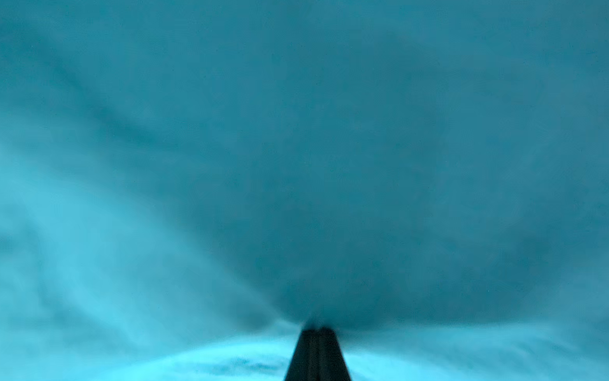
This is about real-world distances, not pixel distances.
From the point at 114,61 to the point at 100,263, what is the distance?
5.9cm

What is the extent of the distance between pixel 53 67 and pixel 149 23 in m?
0.027

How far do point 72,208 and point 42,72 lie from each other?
0.034 m

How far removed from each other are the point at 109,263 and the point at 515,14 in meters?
0.124

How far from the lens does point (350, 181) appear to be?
7.2 centimetres

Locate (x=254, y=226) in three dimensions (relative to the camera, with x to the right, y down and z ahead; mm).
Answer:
(-15, 10, 78)

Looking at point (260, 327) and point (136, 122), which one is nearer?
point (136, 122)

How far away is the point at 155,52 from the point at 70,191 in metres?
0.046

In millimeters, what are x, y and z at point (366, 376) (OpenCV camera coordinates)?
(26, 72, 107)

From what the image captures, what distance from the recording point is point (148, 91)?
0.065 metres

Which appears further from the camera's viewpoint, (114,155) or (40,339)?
(40,339)

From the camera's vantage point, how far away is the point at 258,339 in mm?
96

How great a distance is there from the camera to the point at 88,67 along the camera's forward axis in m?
0.063

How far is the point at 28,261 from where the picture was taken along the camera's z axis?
0.276 ft

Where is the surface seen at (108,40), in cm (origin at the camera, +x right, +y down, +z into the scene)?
(-4.5, -3.2, 6.1)

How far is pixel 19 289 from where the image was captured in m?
0.088

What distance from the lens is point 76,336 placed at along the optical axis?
99mm

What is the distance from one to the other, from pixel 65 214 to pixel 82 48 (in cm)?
4.5

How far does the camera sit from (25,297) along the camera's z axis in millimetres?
90

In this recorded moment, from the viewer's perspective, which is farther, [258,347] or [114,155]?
[258,347]

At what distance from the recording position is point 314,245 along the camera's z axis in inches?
3.11
